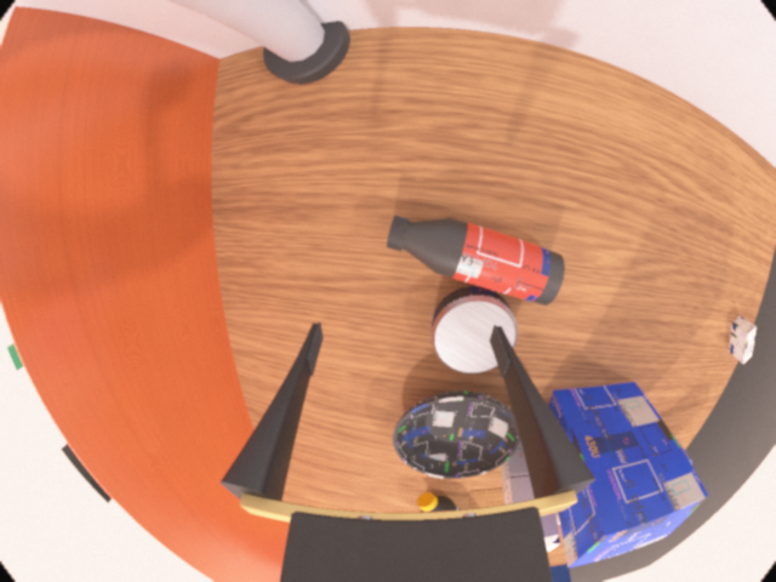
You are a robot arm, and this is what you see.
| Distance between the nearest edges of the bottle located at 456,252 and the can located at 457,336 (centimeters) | 0.7 |
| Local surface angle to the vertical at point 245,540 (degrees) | 0 |
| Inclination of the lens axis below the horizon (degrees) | 67 |
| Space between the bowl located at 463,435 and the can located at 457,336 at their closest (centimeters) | 2.4 |
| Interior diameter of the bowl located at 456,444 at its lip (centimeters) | 14.5 |
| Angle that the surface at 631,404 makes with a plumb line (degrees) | 0 |
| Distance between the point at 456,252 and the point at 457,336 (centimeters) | 8.4 |
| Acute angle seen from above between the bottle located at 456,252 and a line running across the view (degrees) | 13 |
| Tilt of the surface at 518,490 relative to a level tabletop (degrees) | 90 |
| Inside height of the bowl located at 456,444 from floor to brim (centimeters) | 3.8 |
